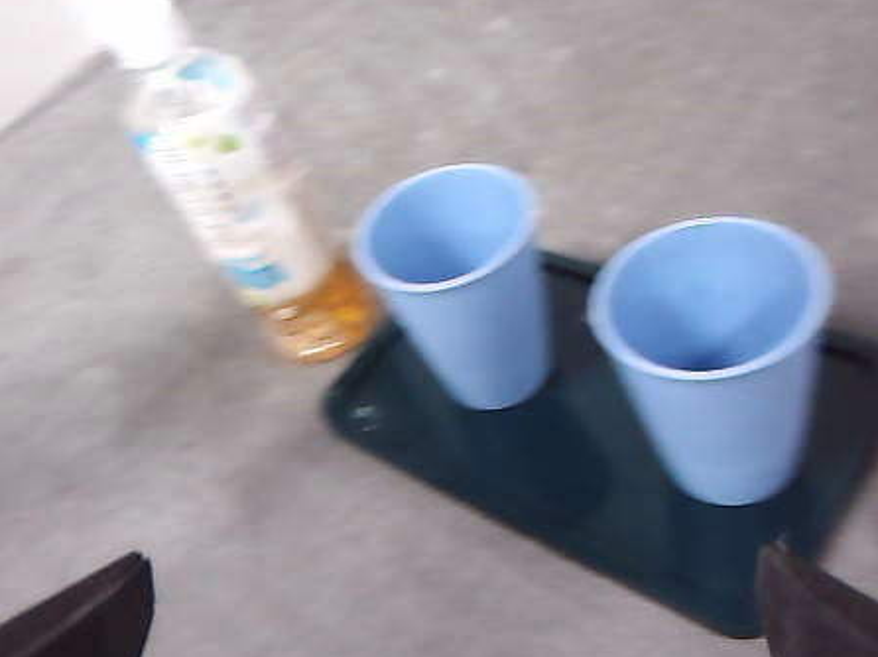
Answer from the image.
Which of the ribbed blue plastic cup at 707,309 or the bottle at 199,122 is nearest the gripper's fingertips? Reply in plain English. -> Measured against the ribbed blue plastic cup at 707,309 and the bottle at 199,122, the gripper tips sit closer to the ribbed blue plastic cup.
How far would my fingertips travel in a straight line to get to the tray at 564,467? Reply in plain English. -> The gap from the gripper tips to the tray is around 12.2 inches.
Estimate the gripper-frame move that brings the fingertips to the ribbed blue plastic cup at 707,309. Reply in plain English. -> The fingertips will meet the ribbed blue plastic cup at 707,309 after a gripper-frame move of 4.2 inches to the right, 1.7 inches down and 10.2 inches forward.
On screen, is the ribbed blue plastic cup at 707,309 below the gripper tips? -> No.
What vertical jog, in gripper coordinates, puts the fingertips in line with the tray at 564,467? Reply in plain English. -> The up/down move of the end effector in its own frame that lines it up with the tray at 564,467 is 5.1 inches down.
